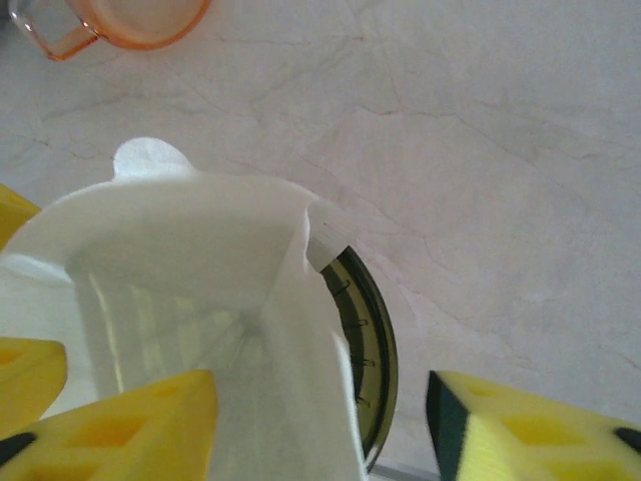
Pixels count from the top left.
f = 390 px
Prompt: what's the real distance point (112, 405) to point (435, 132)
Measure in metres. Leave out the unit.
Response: 0.254

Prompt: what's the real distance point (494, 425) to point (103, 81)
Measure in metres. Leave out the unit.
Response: 0.316

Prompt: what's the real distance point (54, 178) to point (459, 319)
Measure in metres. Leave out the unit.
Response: 0.308

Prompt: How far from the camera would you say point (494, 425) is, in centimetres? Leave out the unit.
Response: 6.5

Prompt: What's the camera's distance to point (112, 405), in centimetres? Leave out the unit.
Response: 7.3

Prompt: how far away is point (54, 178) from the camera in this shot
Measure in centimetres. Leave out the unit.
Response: 28.5

